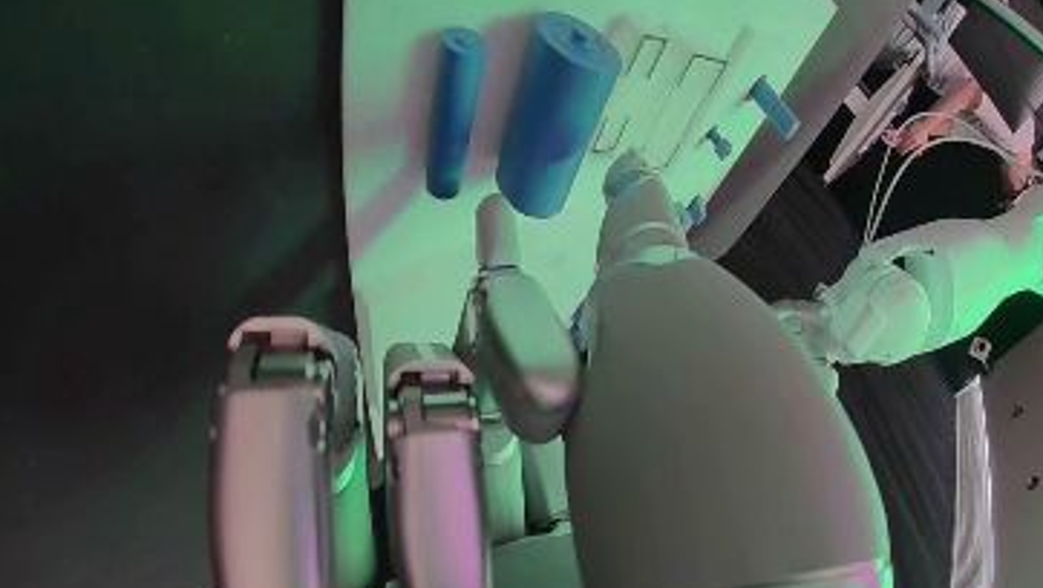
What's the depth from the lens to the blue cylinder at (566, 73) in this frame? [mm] 116
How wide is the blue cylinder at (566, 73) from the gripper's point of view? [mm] 31
